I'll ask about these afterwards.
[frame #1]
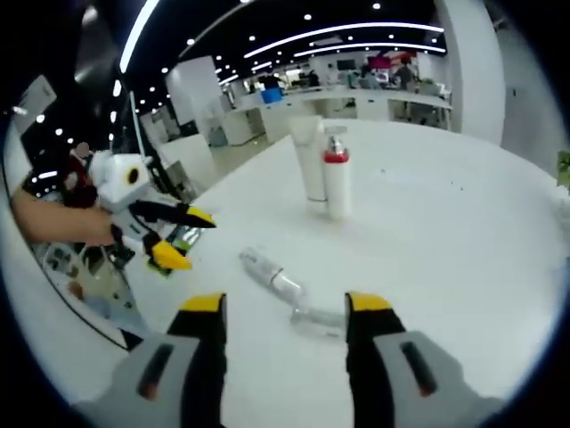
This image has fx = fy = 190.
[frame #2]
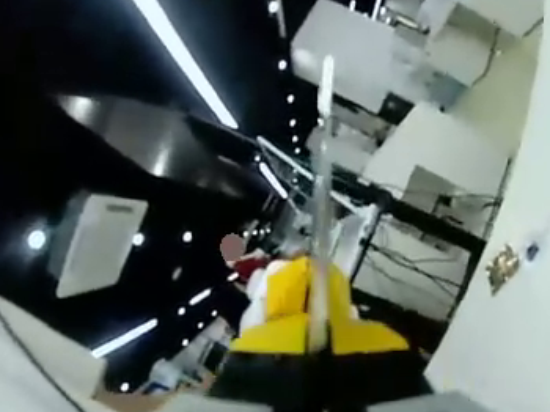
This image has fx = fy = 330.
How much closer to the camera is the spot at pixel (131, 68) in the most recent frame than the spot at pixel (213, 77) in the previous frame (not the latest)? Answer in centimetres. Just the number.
116
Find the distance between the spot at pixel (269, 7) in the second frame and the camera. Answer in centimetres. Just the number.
360
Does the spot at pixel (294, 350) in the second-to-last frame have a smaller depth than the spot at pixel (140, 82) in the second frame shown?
yes
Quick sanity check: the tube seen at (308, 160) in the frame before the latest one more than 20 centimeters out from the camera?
yes
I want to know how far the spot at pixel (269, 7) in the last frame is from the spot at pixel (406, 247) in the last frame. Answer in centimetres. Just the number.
339
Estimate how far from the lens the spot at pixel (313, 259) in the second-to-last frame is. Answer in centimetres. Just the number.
29
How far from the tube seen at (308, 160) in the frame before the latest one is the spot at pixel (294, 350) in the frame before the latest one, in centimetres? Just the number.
28
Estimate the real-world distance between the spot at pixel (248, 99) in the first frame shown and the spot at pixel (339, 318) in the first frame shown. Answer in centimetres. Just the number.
368
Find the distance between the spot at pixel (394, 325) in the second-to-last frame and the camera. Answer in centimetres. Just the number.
7
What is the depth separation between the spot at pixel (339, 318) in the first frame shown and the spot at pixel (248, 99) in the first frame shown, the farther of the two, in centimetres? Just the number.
282
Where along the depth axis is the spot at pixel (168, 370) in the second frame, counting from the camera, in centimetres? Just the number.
487
